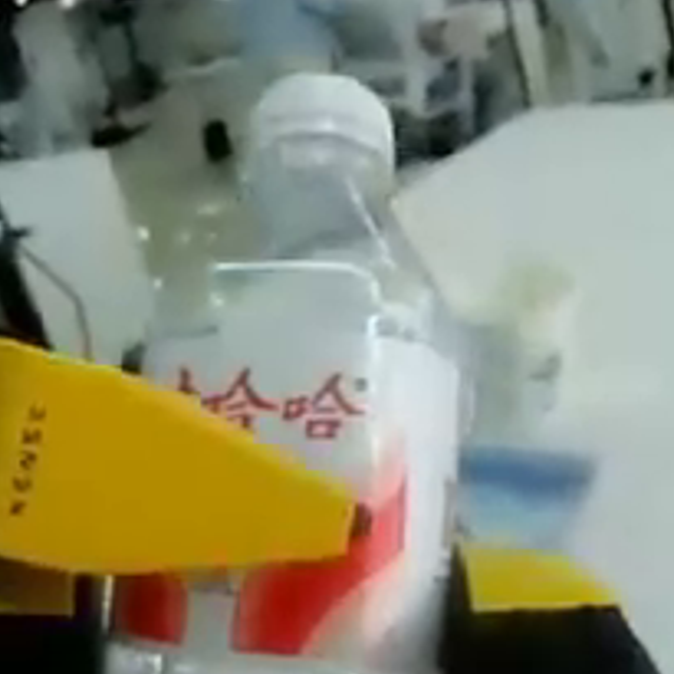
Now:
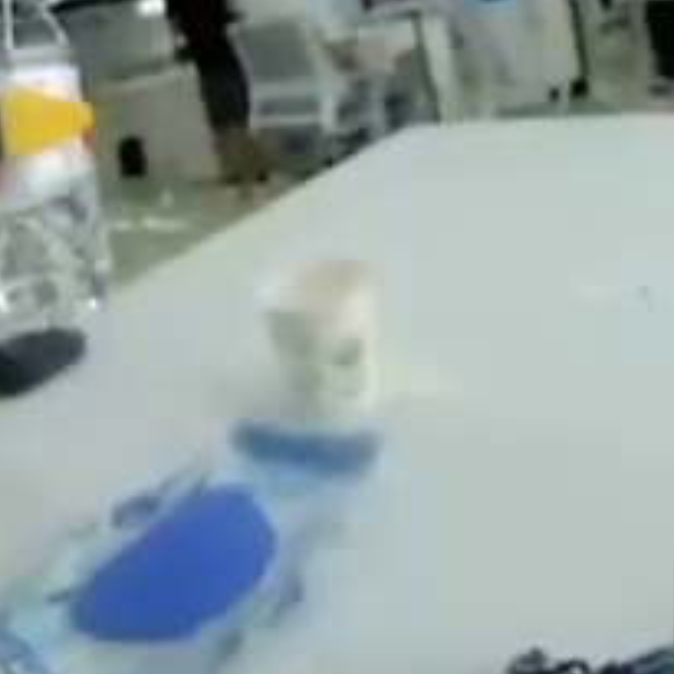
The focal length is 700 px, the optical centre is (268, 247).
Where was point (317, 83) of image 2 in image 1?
[404, 65]
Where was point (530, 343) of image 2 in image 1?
out of view
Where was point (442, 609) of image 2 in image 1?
out of view
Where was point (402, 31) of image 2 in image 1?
[492, 12]
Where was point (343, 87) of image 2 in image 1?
[432, 69]
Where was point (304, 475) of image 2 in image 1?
[515, 498]
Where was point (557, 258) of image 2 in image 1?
out of view
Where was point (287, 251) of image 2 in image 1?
[431, 244]
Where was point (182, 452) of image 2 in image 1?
hidden
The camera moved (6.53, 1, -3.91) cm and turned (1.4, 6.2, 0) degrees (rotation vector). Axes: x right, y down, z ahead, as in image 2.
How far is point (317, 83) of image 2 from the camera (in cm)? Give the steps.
In image 1: (404, 65)
Lens distortion: too large to triangulate
Estimated depth ≈ 291.1 cm
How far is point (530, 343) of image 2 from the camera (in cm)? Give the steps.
In image 1: out of view, so can't triangulate
Estimated depth ≈ 43.4 cm
